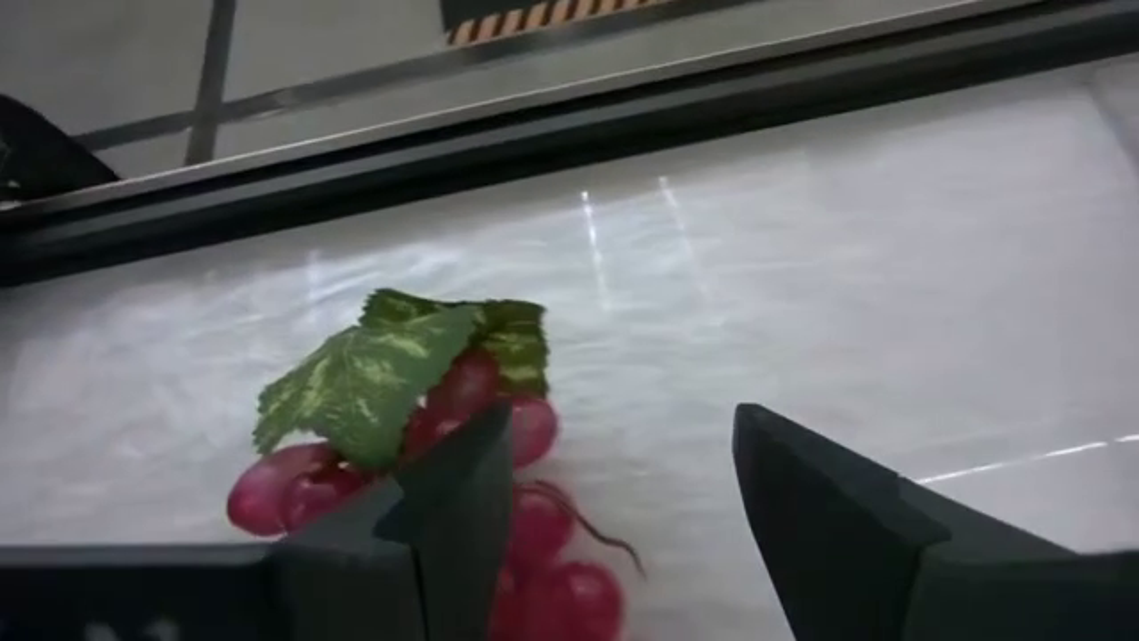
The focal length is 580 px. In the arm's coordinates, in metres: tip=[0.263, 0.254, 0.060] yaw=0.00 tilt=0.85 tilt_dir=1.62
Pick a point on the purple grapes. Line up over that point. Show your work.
Purple grapes: pixel (538, 527)
Going straight down, the gripper lands at: (623, 488)
Gap right in the picture ≈ -0.018 m
Gap up in the picture ≈ -0.016 m
Picture right, in the arm's axes = (cos(yaw), sin(yaw)) = (cos(0.00), sin(0.00)) = (1.000, 0.000)
Picture up, in the arm's axes = (-sin(yaw), cos(yaw)) = (0.000, 1.000)
Move = gap right × picture right + gap up × picture up = -0.018 × (1.000, 0.000) + (-0.016) × (0.000, 1.000) = (-0.018, -0.016) m
New position = tip + move = (0.263, 0.254) + (-0.018, -0.016) = (0.245, 0.238) m
Length of the move = √((-0.018)² + (-0.016)²) = 0.024 m
Lined up to begin with (within 0.02 m)? 0.024 ≥ 0.02, so no
